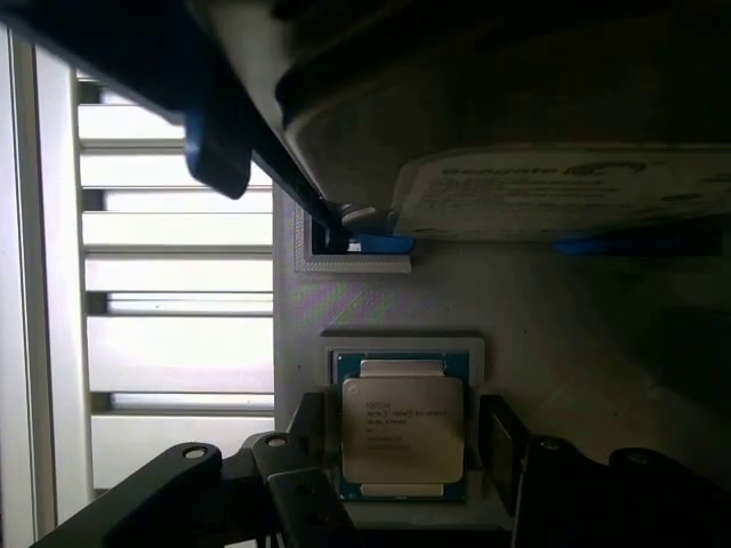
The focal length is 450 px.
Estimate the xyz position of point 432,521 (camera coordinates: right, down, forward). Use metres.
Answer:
(0.025, 0.090, 0.167)

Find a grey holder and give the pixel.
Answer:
[354,264]

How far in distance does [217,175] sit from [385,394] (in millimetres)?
125

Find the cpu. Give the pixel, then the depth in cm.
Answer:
(402, 427), 15.2 cm

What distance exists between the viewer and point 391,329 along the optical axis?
0.16m

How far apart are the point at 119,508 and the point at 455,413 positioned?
10.6 cm

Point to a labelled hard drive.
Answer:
[547,194]

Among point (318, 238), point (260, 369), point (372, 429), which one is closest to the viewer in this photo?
point (318, 238)

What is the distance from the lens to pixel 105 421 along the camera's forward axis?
0.18 m

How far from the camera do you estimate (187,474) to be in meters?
0.09

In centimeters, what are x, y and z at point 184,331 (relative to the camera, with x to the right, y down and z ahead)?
(-7.0, 2.0, 17.4)

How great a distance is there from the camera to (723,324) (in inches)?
6.28

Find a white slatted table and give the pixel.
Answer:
(171, 355)

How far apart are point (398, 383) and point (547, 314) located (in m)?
0.06

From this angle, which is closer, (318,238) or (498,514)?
(318,238)

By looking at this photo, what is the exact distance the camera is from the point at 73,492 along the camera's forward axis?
0.585 feet

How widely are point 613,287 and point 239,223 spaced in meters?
0.14

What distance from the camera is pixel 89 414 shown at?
178 millimetres

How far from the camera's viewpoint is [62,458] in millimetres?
179

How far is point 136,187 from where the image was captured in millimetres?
171
